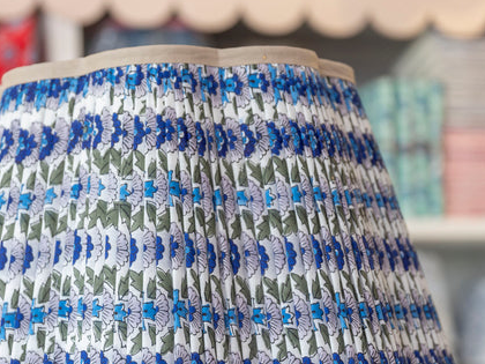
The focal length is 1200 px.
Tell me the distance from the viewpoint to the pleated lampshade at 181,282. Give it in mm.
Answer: Approx. 762 mm
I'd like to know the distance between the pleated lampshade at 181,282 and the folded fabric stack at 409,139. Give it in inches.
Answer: Approx. 29.6 in
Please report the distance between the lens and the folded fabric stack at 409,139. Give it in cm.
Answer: Approx. 144.0 cm
